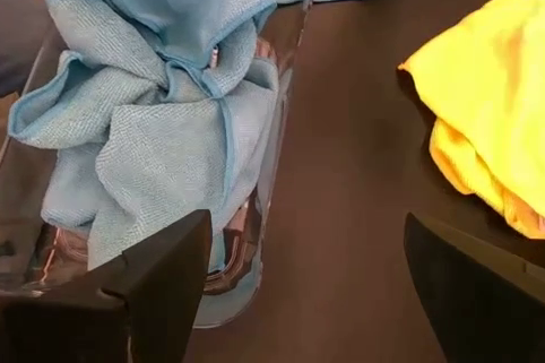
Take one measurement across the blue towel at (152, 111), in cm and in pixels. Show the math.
True span ≈ 14.8 cm
Edges: (10, 111), (273, 111)
Span in pixels = 273 - 10 = 263 px
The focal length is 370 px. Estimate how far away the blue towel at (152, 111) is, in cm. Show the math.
Distance from the camera = focal length × true span / span in pixels = 370 × 14.8 / 263 = 20.8 cm
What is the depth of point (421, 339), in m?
0.312
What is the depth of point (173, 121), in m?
0.210
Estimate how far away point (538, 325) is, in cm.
6.0
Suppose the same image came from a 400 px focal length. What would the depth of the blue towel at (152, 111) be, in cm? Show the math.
Distance from the camera = focal length × true span / span in pixels = 400 × 14.8 / 263 = 22.5 cm
